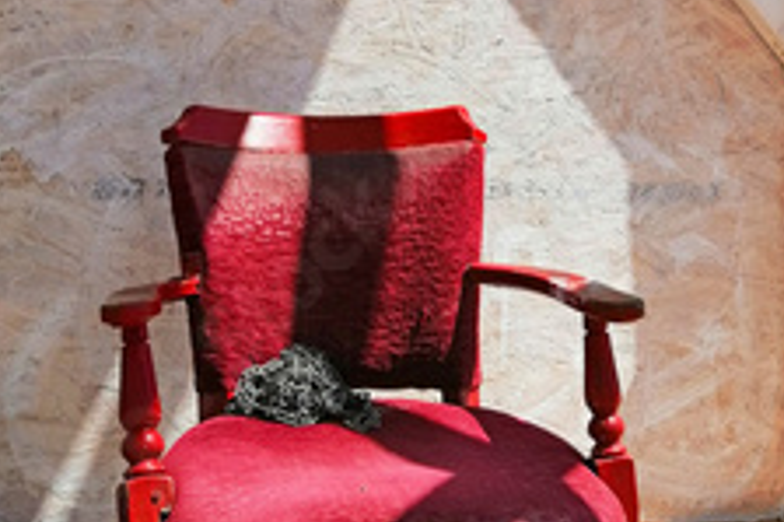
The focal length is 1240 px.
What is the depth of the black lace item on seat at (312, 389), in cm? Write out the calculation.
Endpoints: (234, 388), (380, 417)
Actual size ~ 22.9 cm
Apparent size = sqrt((380 - 234)**2 + (417 - 388)**2) = 149 px
Depth = focal length * actual size / apparent size = 1240 * 22.9 / 149 = 190.6 cm
